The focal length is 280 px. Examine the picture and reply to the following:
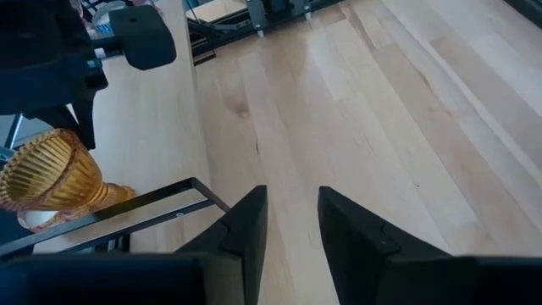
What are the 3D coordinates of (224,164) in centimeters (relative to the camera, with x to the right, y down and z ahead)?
(-7.3, 2.2, 45.1)

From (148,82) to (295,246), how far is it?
0.294 metres

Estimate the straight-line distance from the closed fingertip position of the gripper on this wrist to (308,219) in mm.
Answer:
277

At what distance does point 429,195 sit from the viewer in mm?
349

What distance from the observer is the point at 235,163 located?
1.467ft

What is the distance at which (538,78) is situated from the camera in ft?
1.277

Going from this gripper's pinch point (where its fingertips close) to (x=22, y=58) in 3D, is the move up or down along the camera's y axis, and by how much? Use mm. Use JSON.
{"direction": "up", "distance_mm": 68}

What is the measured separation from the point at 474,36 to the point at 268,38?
1.213 feet

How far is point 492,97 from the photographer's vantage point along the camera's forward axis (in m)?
0.392

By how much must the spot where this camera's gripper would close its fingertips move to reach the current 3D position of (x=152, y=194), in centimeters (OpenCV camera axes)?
(-11.1, 1.8, 12.6)

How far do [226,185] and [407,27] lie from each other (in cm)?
43.2

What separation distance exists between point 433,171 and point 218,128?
13.47 inches

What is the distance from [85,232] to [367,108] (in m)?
0.406

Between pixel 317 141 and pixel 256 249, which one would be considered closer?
pixel 256 249

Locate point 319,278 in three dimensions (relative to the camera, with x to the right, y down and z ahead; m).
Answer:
(0.061, 0.155, 0.334)

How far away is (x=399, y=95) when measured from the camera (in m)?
0.433

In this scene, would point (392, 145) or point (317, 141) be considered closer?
point (392, 145)

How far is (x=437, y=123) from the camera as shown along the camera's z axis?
1.295 ft

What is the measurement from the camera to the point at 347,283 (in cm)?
7.8

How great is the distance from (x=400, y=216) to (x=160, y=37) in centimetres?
33.2

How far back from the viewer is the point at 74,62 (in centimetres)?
15.8

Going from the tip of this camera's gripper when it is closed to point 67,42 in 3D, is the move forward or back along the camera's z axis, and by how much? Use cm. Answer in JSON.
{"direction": "forward", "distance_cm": 4.7}

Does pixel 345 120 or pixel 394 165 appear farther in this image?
pixel 345 120

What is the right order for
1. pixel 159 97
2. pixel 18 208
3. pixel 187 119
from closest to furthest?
1. pixel 18 208
2. pixel 187 119
3. pixel 159 97

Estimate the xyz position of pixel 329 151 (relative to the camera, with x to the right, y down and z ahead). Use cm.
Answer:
(9.0, 0.0, 41.6)

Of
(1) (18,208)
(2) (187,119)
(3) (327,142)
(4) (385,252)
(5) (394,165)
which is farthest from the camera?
(3) (327,142)

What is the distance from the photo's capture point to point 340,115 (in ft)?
1.449
